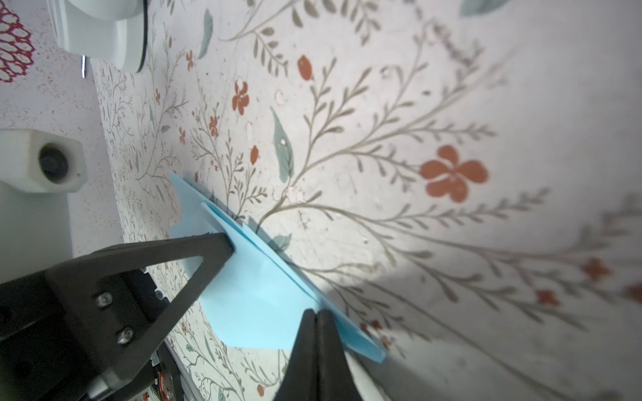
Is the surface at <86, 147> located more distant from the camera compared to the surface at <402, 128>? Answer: yes
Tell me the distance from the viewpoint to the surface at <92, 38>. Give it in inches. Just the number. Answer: 7.5
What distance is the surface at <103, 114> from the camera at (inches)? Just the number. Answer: 17.6
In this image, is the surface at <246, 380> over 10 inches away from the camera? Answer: no
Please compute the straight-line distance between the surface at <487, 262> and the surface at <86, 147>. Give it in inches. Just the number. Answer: 29.5
